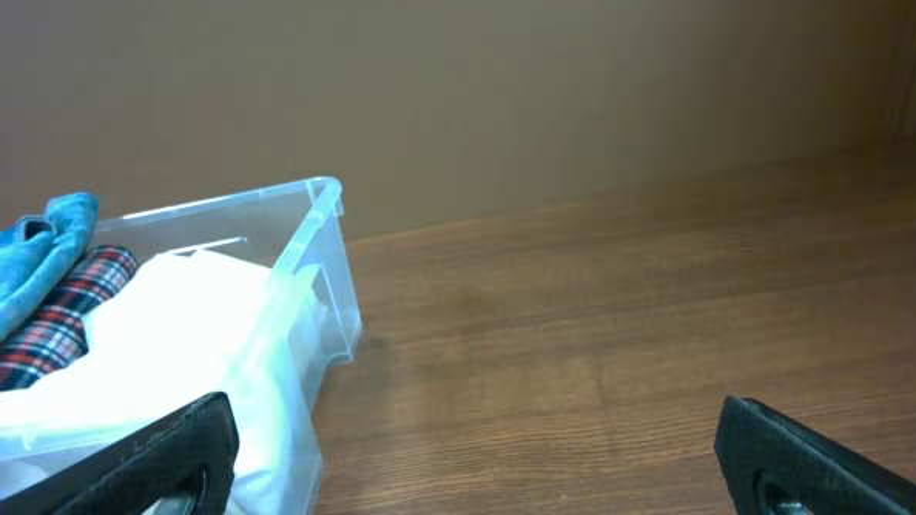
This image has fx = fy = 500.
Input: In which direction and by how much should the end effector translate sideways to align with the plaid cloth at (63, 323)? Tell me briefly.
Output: Best guess: 28.4 centimetres left.
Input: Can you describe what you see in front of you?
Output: A clear plastic bin holding rolled or folded fabrics, including a plaid one, and something bright white sits on a brown wooden surface by a plain wall, with two dark gripper fingers in the foreground.
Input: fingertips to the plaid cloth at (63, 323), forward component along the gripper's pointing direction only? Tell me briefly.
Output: About 20.2 centimetres, forward only.
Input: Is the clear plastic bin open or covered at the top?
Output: The bin is open at the top.
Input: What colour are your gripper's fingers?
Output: Black or very dark grey
